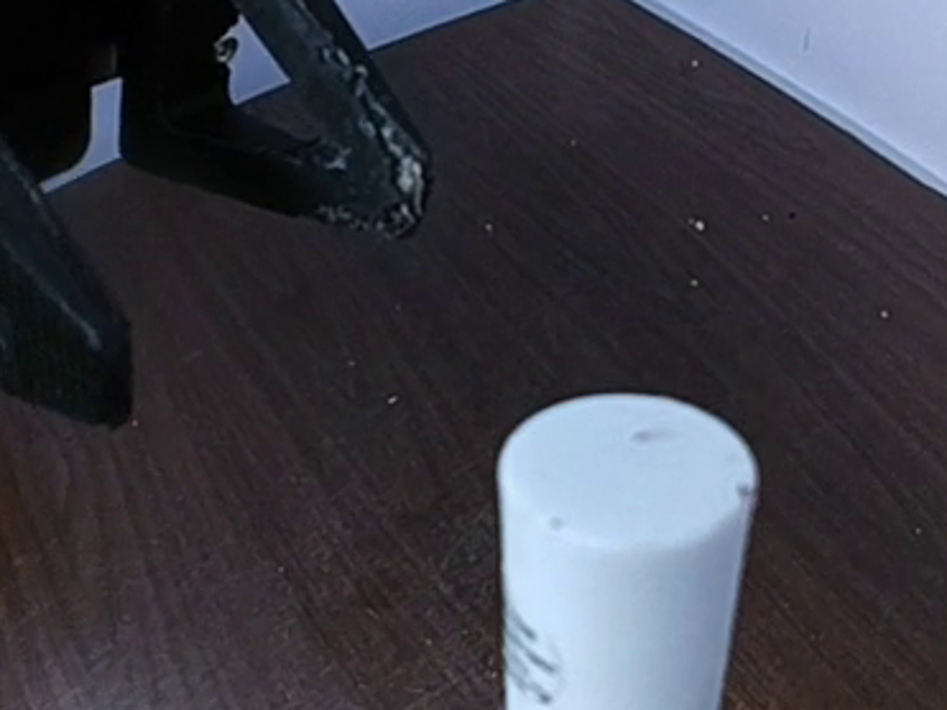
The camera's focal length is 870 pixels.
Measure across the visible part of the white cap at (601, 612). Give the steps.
Actual size: about 1.5 cm
Opposite edges: (506, 612), (733, 612)
Size in the image = 733 - 506 = 227 px
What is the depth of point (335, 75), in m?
0.113
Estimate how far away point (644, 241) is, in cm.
57.5
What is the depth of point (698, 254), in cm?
56.5
